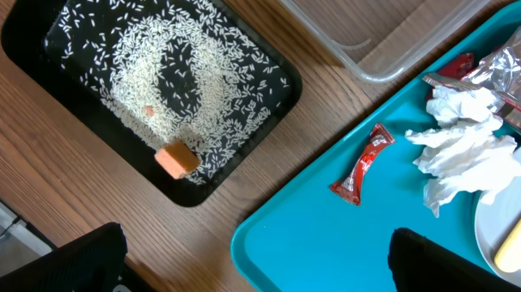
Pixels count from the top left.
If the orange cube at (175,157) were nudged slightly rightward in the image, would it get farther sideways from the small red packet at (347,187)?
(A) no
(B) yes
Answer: (A)
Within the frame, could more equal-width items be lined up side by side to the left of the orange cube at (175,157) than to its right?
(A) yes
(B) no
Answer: (B)
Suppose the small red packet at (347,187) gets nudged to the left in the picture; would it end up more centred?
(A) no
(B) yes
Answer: (B)
